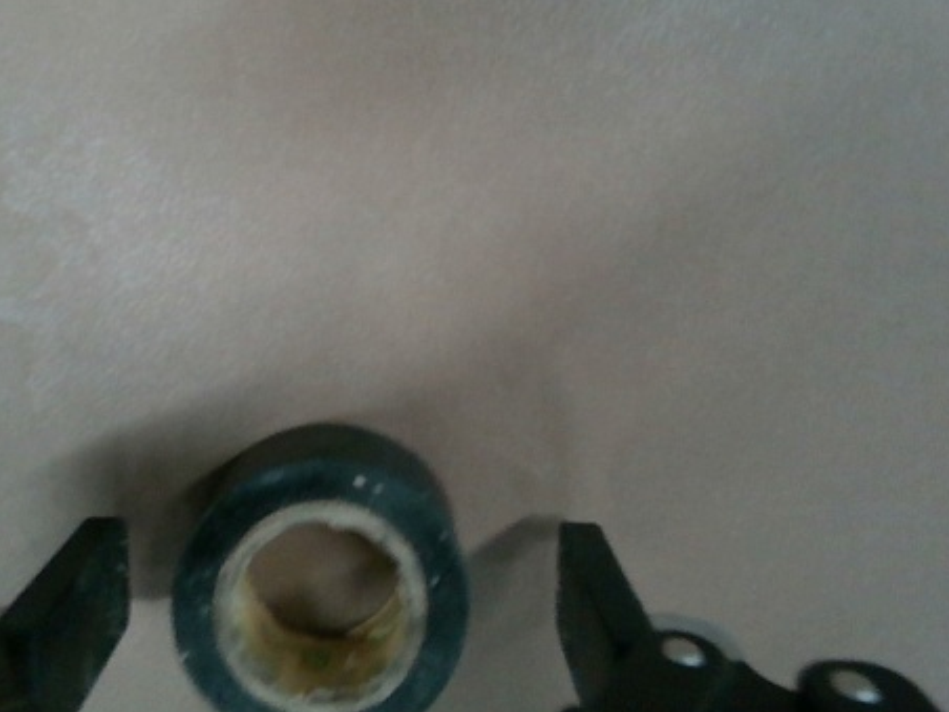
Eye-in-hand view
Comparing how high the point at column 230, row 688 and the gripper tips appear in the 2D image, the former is lower.
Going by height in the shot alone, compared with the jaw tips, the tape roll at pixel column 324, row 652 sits lower.
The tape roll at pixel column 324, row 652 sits 0.02 m from the gripper's fingertips.
